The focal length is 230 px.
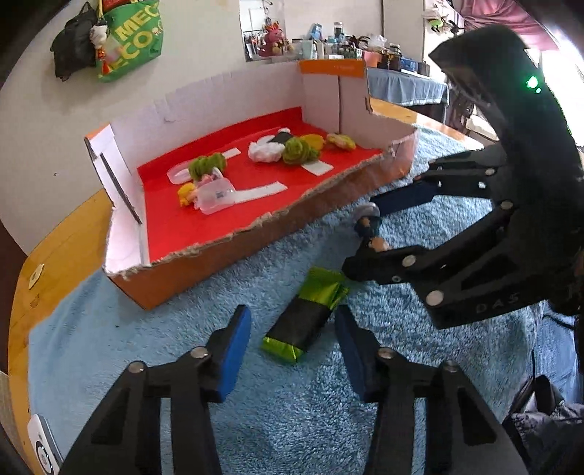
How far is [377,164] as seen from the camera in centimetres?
14.7

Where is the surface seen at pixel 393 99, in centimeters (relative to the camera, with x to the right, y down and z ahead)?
(49.7, -75.9, 83.3)

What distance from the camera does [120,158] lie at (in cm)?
19.2

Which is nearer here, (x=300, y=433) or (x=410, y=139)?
(x=300, y=433)

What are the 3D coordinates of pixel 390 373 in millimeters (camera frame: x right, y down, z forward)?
(34, 42, 65)

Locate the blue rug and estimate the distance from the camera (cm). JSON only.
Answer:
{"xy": [164, 332], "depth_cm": 12.5}

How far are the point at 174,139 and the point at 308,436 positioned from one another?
1.068 ft

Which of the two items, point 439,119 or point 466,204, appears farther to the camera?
point 439,119

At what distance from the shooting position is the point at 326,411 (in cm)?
9.3

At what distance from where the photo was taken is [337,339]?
0.118 m

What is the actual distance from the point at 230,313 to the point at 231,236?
0.051 meters

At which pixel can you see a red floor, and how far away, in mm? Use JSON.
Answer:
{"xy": [255, 204], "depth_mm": 185}

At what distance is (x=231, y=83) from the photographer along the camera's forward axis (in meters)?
0.226

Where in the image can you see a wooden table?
[62,252]

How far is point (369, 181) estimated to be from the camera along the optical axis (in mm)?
172

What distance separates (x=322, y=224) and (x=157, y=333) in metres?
0.145

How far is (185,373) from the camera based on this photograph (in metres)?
0.064

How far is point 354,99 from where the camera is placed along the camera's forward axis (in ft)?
0.703

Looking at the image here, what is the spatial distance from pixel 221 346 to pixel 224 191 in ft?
0.470

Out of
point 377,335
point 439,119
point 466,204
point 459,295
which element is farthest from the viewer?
point 439,119
